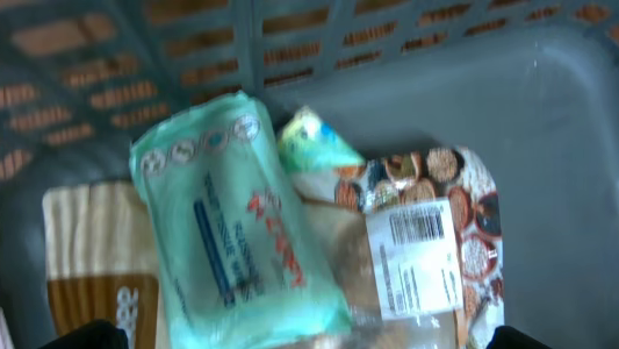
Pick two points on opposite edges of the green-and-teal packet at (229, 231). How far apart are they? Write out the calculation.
Physical span ≈ 6.4 cm
Opposite edges: (158, 255), (301, 208)
Span in the image = √((301 - 158)² + (255 - 208)²) = 151 px
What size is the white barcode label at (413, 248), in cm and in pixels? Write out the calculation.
Physical span ≈ 4.8 cm
Opposite edges: (406, 206), (424, 314)
Span in the image = √((424 - 406)² + (314 - 206)²) = 109 px
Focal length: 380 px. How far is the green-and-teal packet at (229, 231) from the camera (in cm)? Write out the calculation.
Distance = focal length · physical span / span in the image = 380 · 6.4 / 151 = 16.1 cm
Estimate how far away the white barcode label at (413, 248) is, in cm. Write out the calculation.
Distance = focal length · physical span / span in the image = 380 · 4.8 / 109 = 16.7 cm
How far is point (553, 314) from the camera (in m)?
0.227
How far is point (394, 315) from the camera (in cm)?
16.5
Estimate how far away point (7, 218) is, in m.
0.181
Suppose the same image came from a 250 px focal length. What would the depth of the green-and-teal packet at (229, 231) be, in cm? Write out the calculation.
Distance = focal length · physical span / span in the image = 250 · 6.4 / 151 = 10.6 cm
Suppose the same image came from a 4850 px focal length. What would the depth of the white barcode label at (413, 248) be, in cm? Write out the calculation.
Distance = focal length · physical span / span in the image = 4850 · 4.8 / 109 = 213.6 cm
